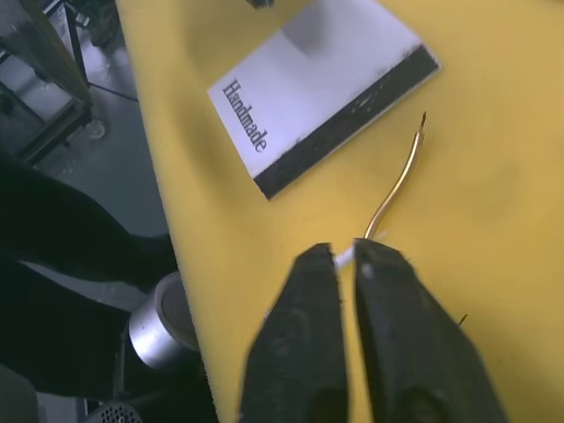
Given the spot at pixel (441,54) and the spot at pixel (179,132), return the one farther from the camera. spot at pixel (179,132)
quick q: the spot at pixel (364,57) farther from cam than the spot at pixel (549,339)? (yes/no) yes
Is it more than 400 mm from the camera to the spot at pixel (294,59)? (yes/no) no
